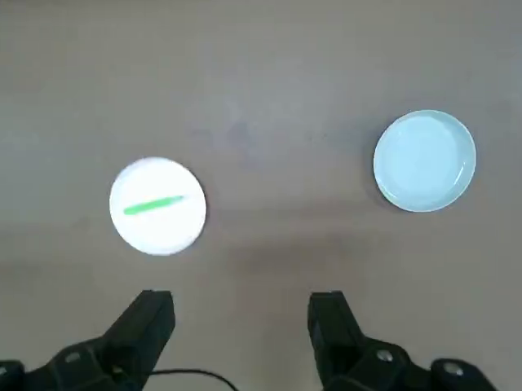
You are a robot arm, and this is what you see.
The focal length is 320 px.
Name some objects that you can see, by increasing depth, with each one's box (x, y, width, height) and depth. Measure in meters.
light blue plate: [374, 110, 102, 102], 0.580 m
white round plate: [109, 157, 97, 99], 0.600 m
green stick: [124, 196, 60, 19], 0.603 m

